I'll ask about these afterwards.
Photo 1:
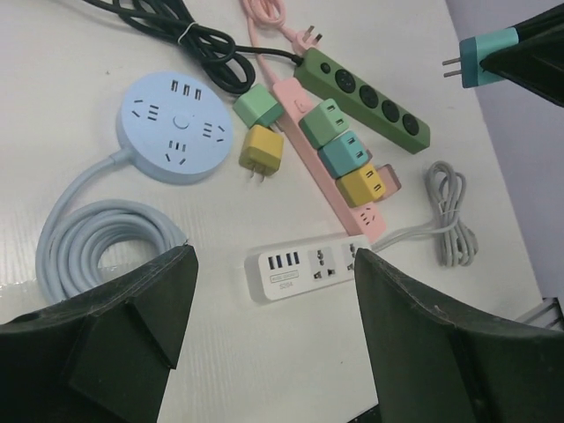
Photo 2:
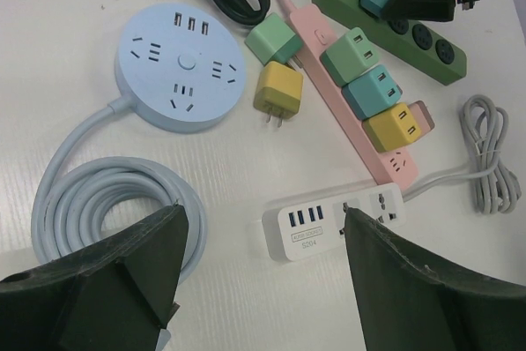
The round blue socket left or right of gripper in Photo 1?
Left.
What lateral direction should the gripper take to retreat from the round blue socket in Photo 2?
Right.
